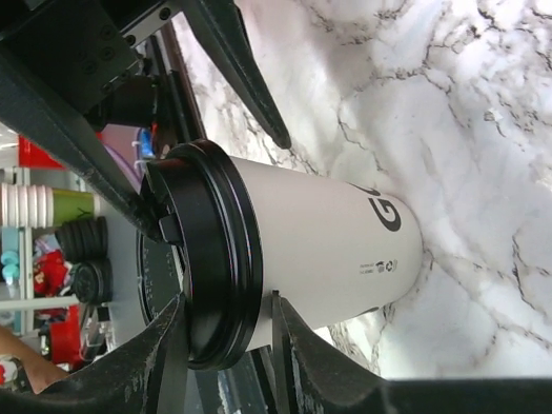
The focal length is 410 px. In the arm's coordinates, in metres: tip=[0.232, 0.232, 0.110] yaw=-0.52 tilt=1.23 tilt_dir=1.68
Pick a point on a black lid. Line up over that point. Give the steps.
Black lid: pixel (197, 188)
Going straight down, the gripper lands at: (350, 297)
Offset right in the picture ≈ 0.001 m
Offset up in the picture ≈ 0.042 m
Picture right, in the arm's axes = (cos(yaw), sin(yaw)) = (cos(-0.52), sin(-0.52)) = (0.868, -0.497)
Picture up, in the arm's axes = (-sin(yaw), cos(yaw)) = (0.497, 0.868)
Move = offset right × picture right + offset up × picture up = 0.001 × (0.868, -0.497) + 0.042 × (0.497, 0.868) = (0.022, 0.036) m
Goal = tip + move = (0.232, 0.232) + (0.022, 0.036) = (0.254, 0.268) m
Length of the move = √(0.022² + 0.036²) = 0.042 m
Lined up already (within 0.02 m)? 0.042 ≥ 0.02, so no
